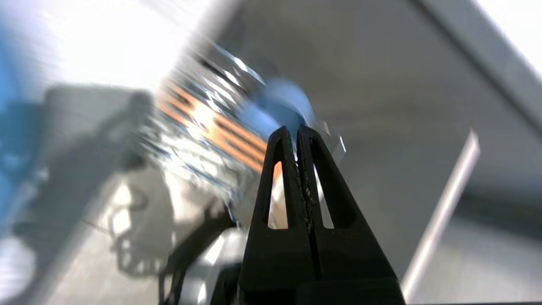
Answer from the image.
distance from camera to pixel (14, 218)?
The camera depth at pixel (14, 218) is 172 millimeters.
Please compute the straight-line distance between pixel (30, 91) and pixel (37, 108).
The distance separating pixel (30, 91) and pixel (37, 108) is roughly 10 millimeters.
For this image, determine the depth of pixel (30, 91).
The depth of pixel (30, 91) is 169 millimeters.
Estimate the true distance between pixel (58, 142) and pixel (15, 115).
The straight-line distance between pixel (58, 142) and pixel (15, 115) is 25 millimeters.
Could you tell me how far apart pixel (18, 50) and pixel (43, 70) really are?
The estimated distance from pixel (43, 70) to pixel (18, 50) is 15 millimeters.
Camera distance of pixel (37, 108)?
The distance between the lens and pixel (37, 108) is 170 millimeters.
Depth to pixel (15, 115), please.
The depth of pixel (15, 115) is 168 millimeters.
